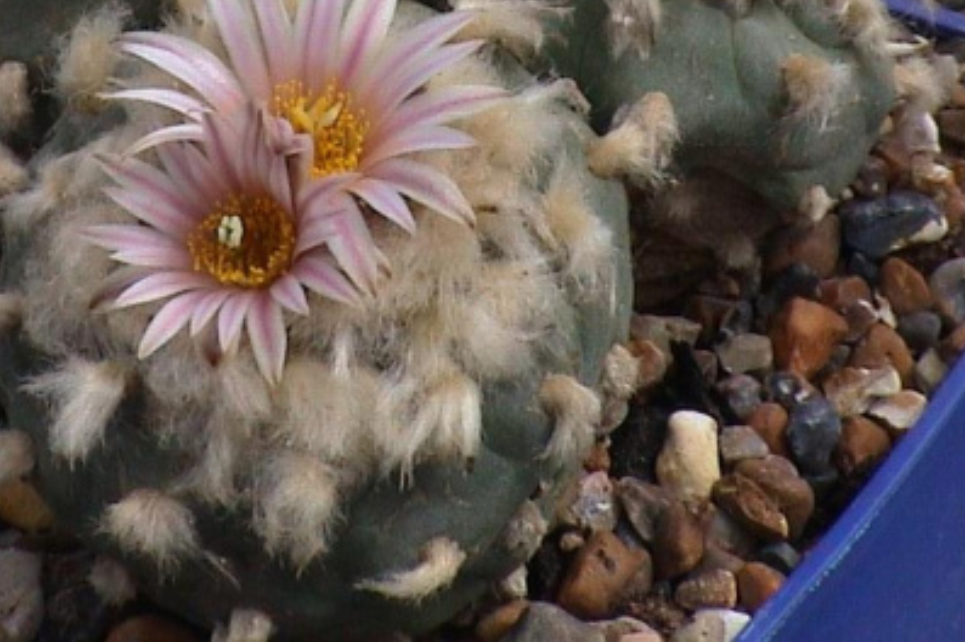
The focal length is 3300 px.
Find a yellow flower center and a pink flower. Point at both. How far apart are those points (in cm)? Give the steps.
Yellow flower center: at (244, 241), depth ≈ 29.3 cm
Pink flower: at (329, 81), depth ≈ 29.9 cm
Offset in the image plane ≈ 1.6 cm
Depth offset = 29.9 − 29.3 = 0.6 cm
Straight-line distance = √(offset in the image plane² + depth offset²) = √(1.6² + 0.6²) = 1.7 cm
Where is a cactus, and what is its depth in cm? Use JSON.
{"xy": [331, 134], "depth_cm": 29.6}
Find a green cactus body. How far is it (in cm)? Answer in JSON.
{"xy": [693, 25], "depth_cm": 32.1}
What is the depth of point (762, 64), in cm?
32.2
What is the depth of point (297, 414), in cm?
28.6
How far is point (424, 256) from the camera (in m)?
0.288
